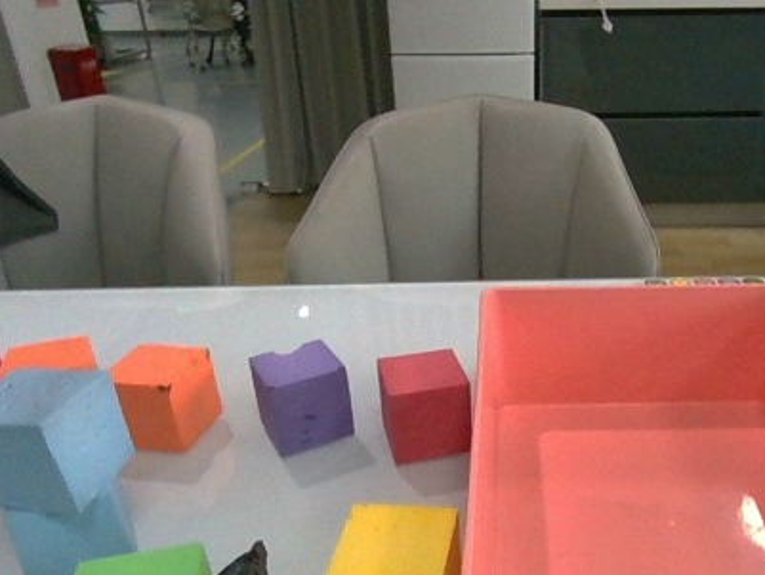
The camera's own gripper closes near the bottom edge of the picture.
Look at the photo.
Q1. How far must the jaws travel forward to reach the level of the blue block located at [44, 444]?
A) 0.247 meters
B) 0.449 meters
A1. A

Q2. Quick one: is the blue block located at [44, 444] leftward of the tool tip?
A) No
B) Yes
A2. B

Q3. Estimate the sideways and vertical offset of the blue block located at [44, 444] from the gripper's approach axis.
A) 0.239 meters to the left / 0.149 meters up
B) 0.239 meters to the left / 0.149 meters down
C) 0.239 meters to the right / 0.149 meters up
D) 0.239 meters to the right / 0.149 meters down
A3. B

